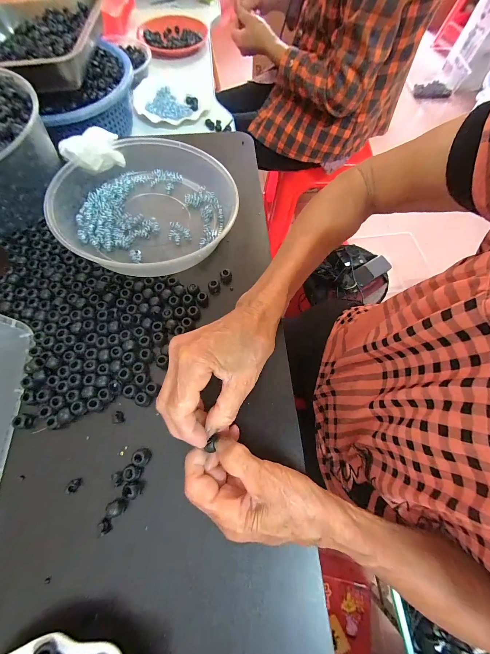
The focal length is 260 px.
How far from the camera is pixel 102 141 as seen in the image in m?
0.388

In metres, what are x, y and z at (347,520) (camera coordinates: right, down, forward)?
(0.081, 0.152, 0.203)

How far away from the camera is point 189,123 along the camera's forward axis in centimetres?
60.6

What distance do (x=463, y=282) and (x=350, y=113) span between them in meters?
0.702

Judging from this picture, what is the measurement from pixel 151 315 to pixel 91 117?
449 mm

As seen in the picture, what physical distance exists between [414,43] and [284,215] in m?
0.513

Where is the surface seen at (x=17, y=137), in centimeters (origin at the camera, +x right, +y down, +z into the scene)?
(-26.0, -21.7, 29.5)

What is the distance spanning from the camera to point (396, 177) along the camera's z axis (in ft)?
0.829

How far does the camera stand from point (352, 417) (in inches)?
12.15

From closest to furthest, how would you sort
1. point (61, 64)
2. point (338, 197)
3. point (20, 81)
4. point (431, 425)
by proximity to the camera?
1. point (431, 425)
2. point (338, 197)
3. point (20, 81)
4. point (61, 64)

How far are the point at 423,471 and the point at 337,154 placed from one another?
831 mm

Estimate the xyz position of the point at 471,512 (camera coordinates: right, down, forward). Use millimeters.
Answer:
(154, 125, 175)

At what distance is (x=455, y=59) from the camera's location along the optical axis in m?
1.771

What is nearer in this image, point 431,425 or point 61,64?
point 431,425

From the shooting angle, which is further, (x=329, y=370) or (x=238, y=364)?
(x=329, y=370)

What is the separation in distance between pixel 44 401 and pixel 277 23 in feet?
3.685

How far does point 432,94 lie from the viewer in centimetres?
184.3

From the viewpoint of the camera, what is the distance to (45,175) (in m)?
0.348

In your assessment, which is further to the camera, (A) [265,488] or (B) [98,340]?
(B) [98,340]

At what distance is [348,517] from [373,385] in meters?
0.141

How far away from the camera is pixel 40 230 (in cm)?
35.0

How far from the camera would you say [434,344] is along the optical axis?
21.4 centimetres

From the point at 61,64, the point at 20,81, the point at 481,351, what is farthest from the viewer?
the point at 61,64
